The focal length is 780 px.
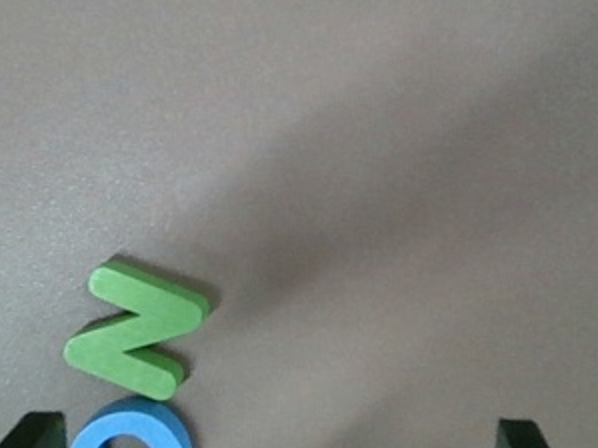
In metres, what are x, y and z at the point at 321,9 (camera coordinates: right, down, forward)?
(0.006, -0.055, 0.196)

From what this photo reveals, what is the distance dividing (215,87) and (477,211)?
3.01 inches

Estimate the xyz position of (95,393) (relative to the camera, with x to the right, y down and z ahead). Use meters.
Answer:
(-0.057, 0.047, 0.222)

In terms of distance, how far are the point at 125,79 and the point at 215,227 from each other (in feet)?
0.150

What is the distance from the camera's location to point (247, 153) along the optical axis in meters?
0.205

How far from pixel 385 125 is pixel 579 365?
8.4 centimetres

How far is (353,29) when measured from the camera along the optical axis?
0.645 ft

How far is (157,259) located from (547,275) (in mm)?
105

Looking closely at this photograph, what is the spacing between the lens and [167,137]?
20.6 cm

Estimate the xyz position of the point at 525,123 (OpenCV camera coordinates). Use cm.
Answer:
(5.9, -2.6, 19.9)

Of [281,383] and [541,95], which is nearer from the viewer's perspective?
[541,95]

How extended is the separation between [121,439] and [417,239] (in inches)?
3.95

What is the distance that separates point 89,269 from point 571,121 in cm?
13.5

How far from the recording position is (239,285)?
0.698 ft

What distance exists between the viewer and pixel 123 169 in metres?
0.208

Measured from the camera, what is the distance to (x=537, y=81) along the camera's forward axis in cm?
19.6

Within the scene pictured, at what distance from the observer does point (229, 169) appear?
206 mm

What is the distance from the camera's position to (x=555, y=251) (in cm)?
20.5

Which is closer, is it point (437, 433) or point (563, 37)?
point (563, 37)

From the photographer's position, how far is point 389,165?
0.203 meters
